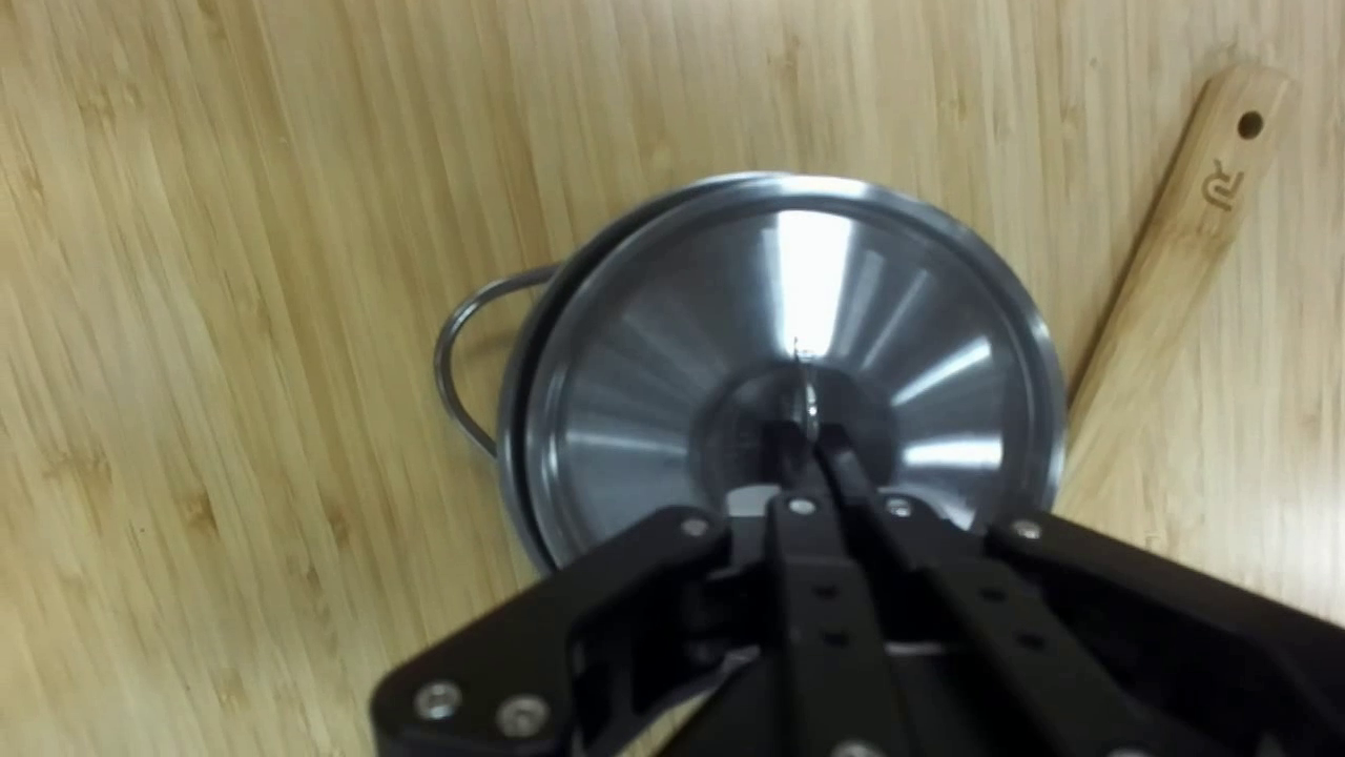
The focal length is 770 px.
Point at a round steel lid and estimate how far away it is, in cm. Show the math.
Location: (805, 282)
Edge pixels: (533, 381), (1047, 336)
Apparent span = sqrt((1047 - 533)^2 + (381 - 336)^2) = 516 px
True span: about 11.2 cm
Distance = focal length * true span / apparent span = 770 * 11.2 / 516 = 16.7 cm
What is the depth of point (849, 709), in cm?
7.5
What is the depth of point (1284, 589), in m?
0.266
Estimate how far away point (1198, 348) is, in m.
0.246
